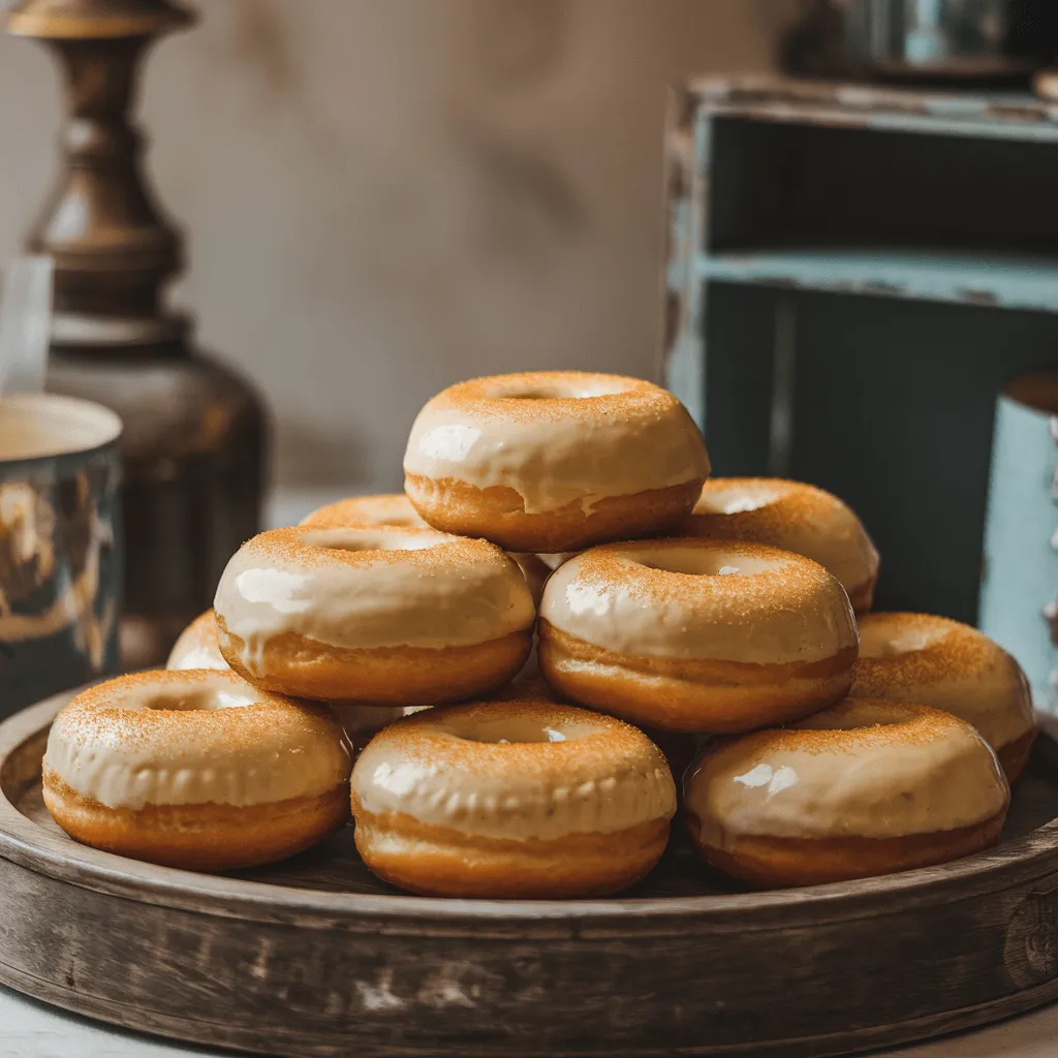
**If I'm looking through this camera, how far away is the donut at pixel (511,803) in cm?**
Approx. 68.0cm

**What's the camera's distance to the stack of donut at pixel (570,706) in cm?**
Approx. 73.7cm

**i need the depth for the glazed donut at pixel (372,615)
I need it in cm.**
Approx. 71.2cm

**Estimate how far from the lens pixel (321,618) is. I need it in cm.**
Approx. 71.2cm

**From the viewpoint of this shot, is pixel (460,863) under 50cm away? Return a boolean.**
False

